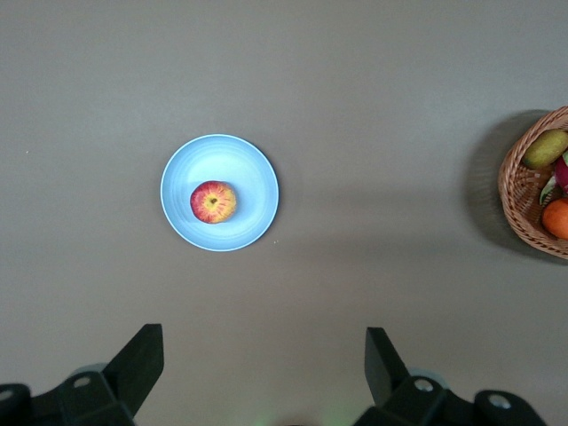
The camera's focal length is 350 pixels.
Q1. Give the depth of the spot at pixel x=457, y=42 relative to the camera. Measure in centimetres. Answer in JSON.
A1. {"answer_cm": 56.7}

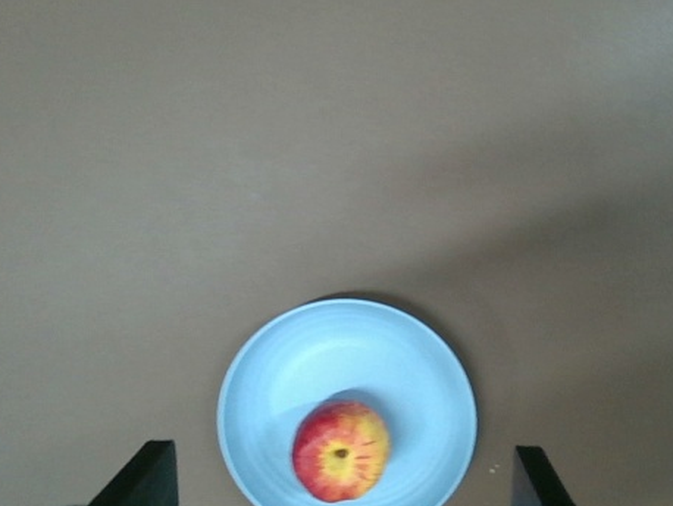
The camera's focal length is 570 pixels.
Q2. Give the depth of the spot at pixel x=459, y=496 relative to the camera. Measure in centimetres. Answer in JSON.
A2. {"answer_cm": 46.4}

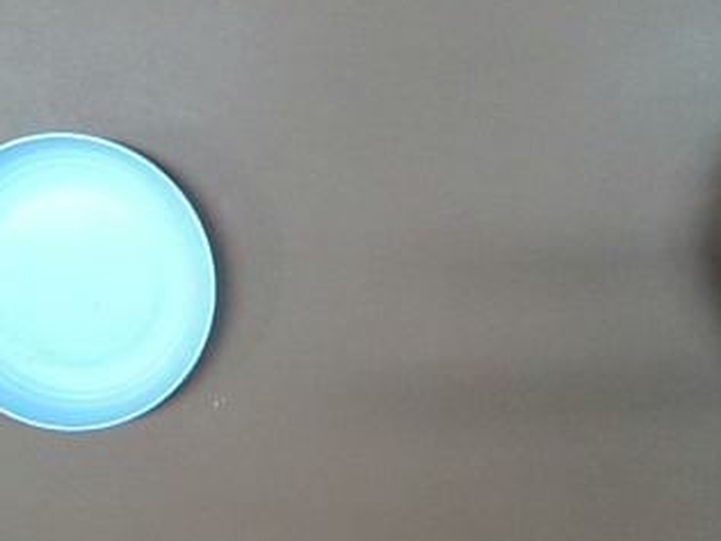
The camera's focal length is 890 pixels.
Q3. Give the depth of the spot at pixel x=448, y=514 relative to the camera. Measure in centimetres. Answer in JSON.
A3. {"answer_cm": 63.2}

